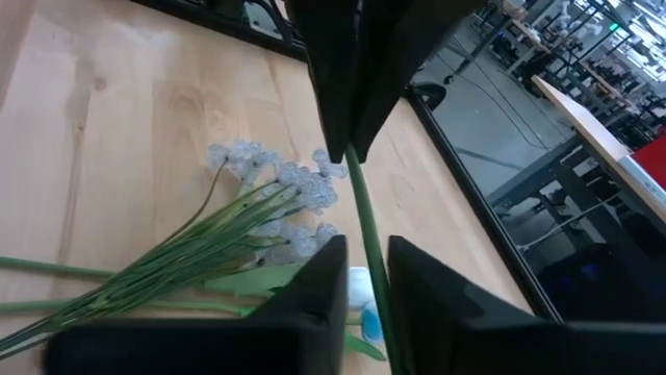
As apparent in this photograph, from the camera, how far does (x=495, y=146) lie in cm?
349.5

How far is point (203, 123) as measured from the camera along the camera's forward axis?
325 mm

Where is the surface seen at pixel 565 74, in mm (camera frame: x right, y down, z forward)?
(3263, -1623, 4705)

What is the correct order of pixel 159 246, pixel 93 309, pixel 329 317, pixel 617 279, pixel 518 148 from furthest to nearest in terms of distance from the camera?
1. pixel 518 148
2. pixel 617 279
3. pixel 159 246
4. pixel 93 309
5. pixel 329 317

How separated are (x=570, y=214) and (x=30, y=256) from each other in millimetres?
2974

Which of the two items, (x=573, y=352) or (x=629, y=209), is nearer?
(x=573, y=352)

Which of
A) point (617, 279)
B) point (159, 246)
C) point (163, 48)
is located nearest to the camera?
point (159, 246)

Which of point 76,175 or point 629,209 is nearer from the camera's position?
point 76,175

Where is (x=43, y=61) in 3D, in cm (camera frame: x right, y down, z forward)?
(-23.6, -10.3, 27.0)

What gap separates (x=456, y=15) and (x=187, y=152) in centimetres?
26.1

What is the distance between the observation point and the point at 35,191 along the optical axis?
0.212m

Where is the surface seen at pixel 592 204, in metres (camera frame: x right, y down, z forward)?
(1.695, 0.099, 2.188)

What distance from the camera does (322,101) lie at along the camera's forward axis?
105 millimetres

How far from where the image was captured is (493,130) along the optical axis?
12.360 feet

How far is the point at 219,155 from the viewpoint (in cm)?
28.8

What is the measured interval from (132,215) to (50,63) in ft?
0.511

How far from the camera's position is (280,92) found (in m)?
0.428

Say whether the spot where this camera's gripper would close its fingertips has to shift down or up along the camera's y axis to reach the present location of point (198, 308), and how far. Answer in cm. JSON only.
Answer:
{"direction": "down", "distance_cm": 6.0}

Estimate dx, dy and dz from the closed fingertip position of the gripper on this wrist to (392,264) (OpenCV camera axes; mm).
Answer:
(6, 3, -12)

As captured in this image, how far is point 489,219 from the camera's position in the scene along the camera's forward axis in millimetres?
502

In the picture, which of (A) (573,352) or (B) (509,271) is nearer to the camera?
(A) (573,352)

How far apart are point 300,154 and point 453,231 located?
233 mm

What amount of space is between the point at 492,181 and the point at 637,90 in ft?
9.681

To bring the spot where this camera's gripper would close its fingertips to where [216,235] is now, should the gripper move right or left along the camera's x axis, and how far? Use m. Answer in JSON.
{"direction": "left", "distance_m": 0.088}

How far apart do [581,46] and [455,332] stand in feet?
19.590

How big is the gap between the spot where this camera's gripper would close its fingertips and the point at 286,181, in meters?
0.152

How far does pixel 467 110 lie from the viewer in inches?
144.76
